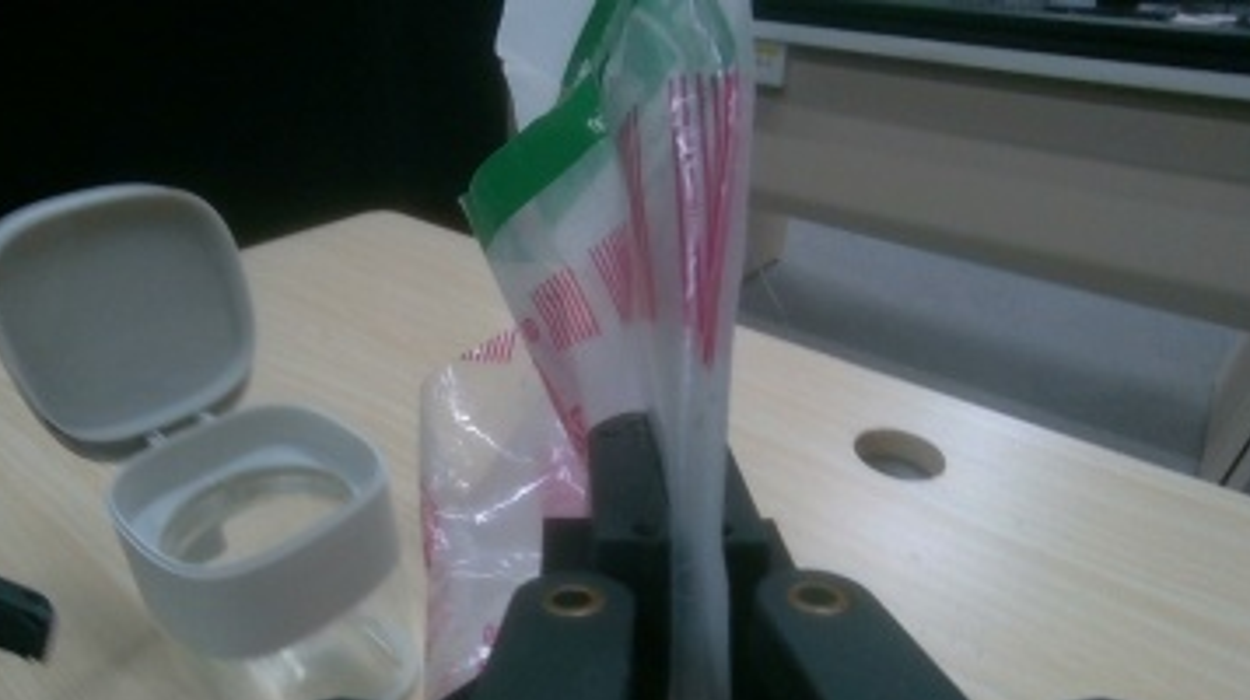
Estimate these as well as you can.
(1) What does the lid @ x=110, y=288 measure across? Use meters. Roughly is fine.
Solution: About 0.08 m.
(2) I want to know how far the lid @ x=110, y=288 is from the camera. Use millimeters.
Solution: About 234 mm.
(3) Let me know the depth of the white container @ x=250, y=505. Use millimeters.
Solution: About 259 mm.
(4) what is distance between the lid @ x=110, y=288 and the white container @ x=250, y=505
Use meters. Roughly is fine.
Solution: About 0.08 m.
